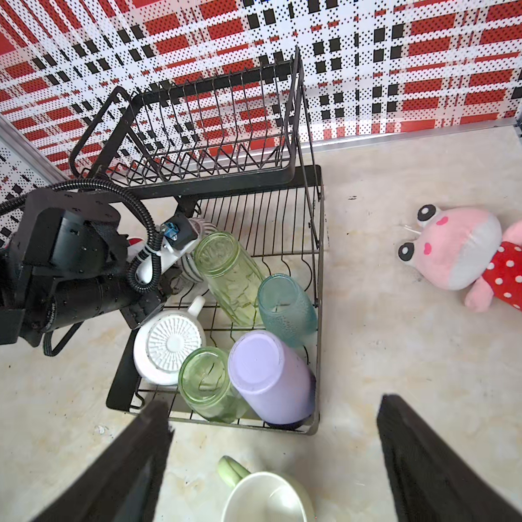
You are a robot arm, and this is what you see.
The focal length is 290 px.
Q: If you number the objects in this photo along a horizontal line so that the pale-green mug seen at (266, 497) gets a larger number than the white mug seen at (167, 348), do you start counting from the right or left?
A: left
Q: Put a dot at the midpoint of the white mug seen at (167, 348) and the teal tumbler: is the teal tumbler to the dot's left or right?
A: right
